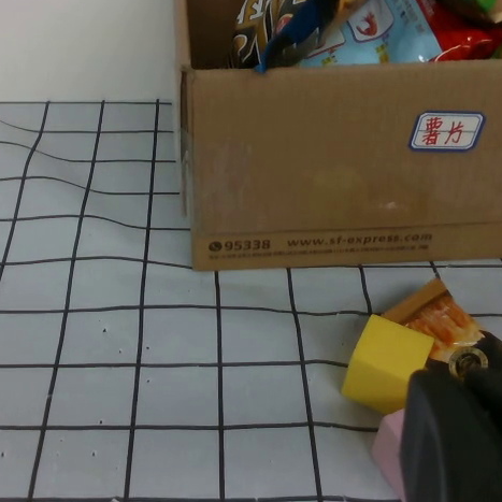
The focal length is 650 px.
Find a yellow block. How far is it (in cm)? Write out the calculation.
Pixel: (390, 352)
Edges: (369, 405), (403, 326)
Size in the image = sqrt((403 - 369)^2 + (405 - 326)^2) = 86 px
Real size: about 4.8 cm
Depth = focal length * real size / size in the image = 650 * 4.8 / 86 = 36.3 cm
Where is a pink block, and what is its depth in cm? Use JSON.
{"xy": [388, 442], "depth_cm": 32.5}
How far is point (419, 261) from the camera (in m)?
0.440
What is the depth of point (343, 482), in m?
0.337
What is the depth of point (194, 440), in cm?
35.6
